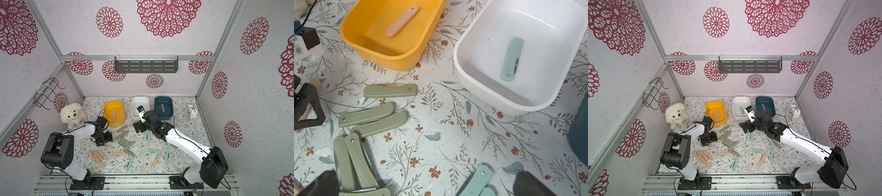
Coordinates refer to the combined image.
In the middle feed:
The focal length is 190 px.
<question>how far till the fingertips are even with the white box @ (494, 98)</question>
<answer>roughly 0.174 meters</answer>
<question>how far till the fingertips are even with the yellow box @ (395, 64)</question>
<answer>roughly 0.242 meters</answer>
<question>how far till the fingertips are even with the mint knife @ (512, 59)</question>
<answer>roughly 0.279 meters</answer>
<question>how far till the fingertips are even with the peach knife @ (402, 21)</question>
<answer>roughly 0.363 meters</answer>
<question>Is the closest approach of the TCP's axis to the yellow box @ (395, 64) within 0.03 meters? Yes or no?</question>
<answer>no</answer>
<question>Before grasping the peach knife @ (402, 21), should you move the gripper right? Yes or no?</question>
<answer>no</answer>
